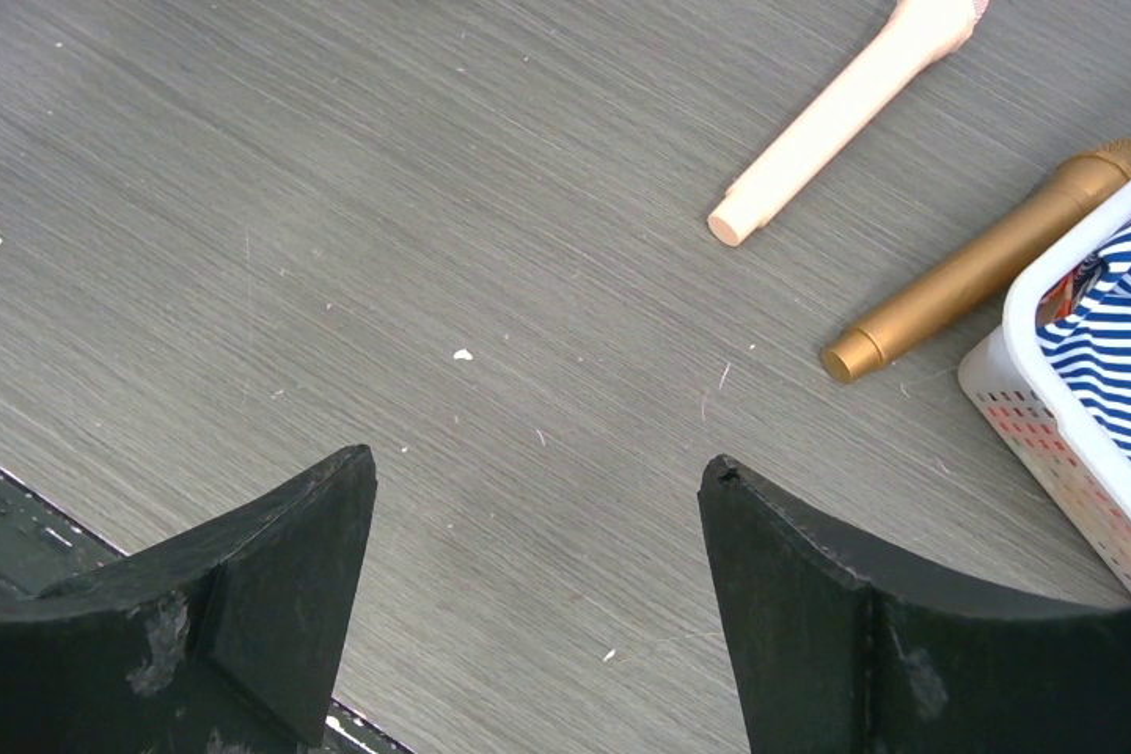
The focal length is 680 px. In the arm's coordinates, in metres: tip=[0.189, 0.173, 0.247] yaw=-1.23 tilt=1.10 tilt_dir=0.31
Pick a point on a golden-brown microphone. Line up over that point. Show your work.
Golden-brown microphone: pixel (988, 263)
Where the gripper would land: (519, 514)
Offset right in the picture ≈ 0.270 m
Offset up in the picture ≈ 0.141 m
Picture right, in the arm's axes = (cos(yaw), sin(yaw)) = (cos(-1.23), sin(-1.23)) = (0.334, -0.942)
Picture up, in the arm's axes = (-sin(yaw), cos(yaw)) = (0.942, 0.334)
Move = offset right × picture right + offset up × picture up = 0.270 × (0.334, -0.942) + 0.141 × (0.942, 0.334) = (0.223, -0.207) m
Target = tip + move = (0.189, 0.173) + (0.223, -0.207) = (0.412, -0.034) m
Length of the move = √(0.223² + (-0.207)²) = 0.304 m
Lined up before the move (within 0.02 m)? 0.304 ≥ 0.02, so no
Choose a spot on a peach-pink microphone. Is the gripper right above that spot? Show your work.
Peach-pink microphone: pixel (886, 62)
Where the gripper would land: (519, 514)
Offset right in the picture ≈ 0.220 m
Offset up in the picture ≈ 0.266 m
Picture right, in the arm's axes = (cos(yaw), sin(yaw)) = (cos(-1.23), sin(-1.23)) = (0.334, -0.942)
Picture up, in the arm's axes = (-sin(yaw), cos(yaw)) = (0.942, 0.334)
Move = offset right × picture right + offset up × picture up = 0.220 × (0.334, -0.942) + 0.266 × (0.942, 0.334) = (0.324, -0.118) m
Target = tip + move = (0.189, 0.173) + (0.324, -0.118) = (0.513, 0.055) m
Length of the move = √(0.324² + (-0.118)²) = 0.345 m
Lined up (within 0.02 m)? 0.345 ≥ 0.02, so no
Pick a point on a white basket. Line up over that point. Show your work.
White basket: pixel (1053, 424)
Where the gripper would land: (519, 514)
Offset right in the picture ≈ 0.260 m
Offset up in the picture ≈ 0.039 m
Picture right, in the arm's axes = (cos(yaw), sin(yaw)) = (cos(-1.23), sin(-1.23)) = (0.334, -0.942)
Picture up, in the arm's axes = (-sin(yaw), cos(yaw)) = (0.942, 0.334)
Move = offset right × picture right + offset up × picture up = 0.260 × (0.334, -0.942) + 0.039 × (0.942, 0.334) = (0.124, -0.232) m
Target = tip + move = (0.189, 0.173) + (0.124, -0.232) = (0.313, -0.059) m
Length of the move = √(0.124² + (-0.232)²) = 0.263 m
Lined up before the move (within 0.02 m)? 0.263 ≥ 0.02, so no
